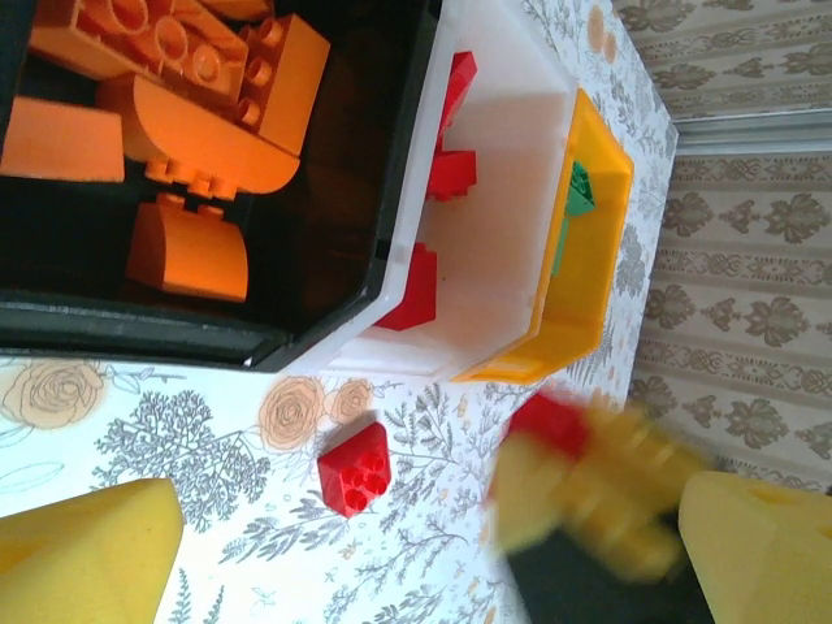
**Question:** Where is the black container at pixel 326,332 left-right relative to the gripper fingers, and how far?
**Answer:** Left by 3.7 cm.

